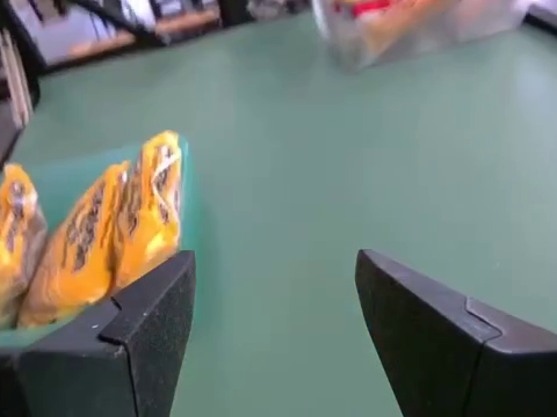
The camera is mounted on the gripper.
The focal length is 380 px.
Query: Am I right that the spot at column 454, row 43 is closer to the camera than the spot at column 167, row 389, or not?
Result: No.
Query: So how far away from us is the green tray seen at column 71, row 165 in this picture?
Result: Its depth is about 33.3 centimetres.
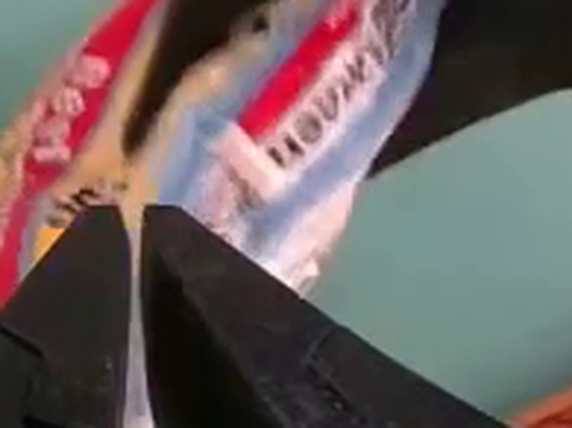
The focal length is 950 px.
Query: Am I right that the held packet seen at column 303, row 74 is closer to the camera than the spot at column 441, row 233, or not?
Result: Yes.
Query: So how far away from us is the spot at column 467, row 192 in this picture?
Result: Its depth is about 25.4 centimetres.
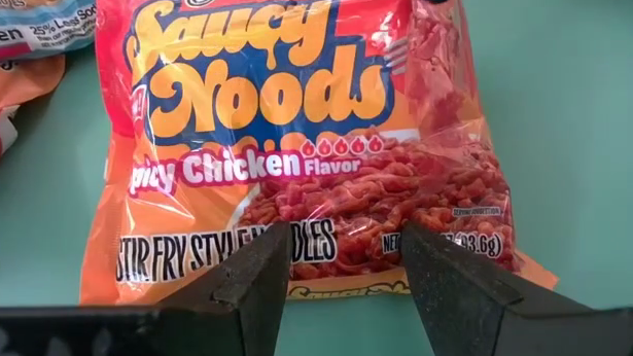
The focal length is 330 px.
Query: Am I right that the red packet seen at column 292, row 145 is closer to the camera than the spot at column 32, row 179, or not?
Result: Yes.
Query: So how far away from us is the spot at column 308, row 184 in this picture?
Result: Its depth is about 10.2 centimetres.
